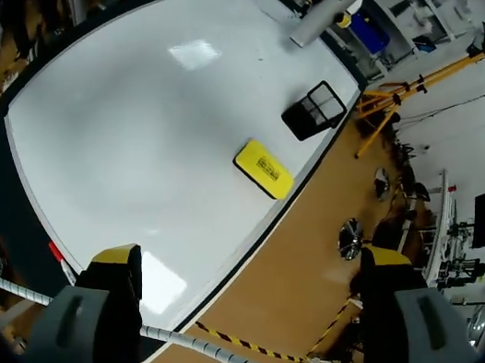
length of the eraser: 11 cm.
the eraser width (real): 6 cm.
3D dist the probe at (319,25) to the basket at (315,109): 18 cm.
